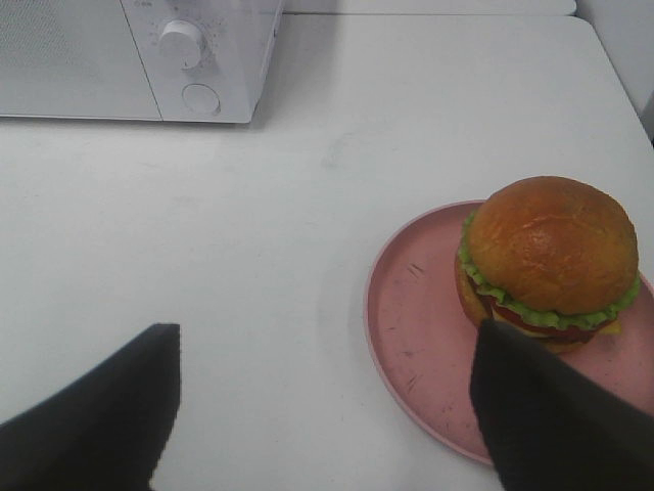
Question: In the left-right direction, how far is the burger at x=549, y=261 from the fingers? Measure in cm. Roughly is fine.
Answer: Right: 14 centimeters

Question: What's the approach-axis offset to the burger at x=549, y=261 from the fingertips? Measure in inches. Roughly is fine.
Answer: 7 inches

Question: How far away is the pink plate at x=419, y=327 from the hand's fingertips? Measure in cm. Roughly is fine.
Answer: 27 centimeters

